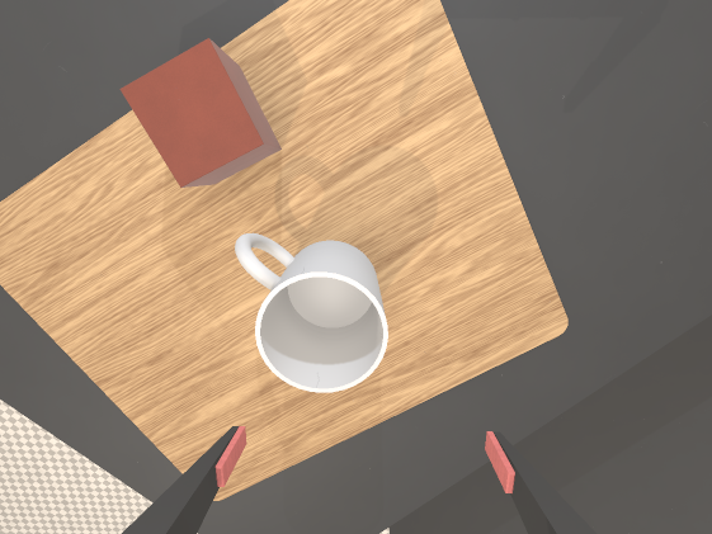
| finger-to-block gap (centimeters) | 20.2 |
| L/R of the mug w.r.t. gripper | left |
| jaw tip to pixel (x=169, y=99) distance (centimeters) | 21.5 |
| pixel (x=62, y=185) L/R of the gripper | left |
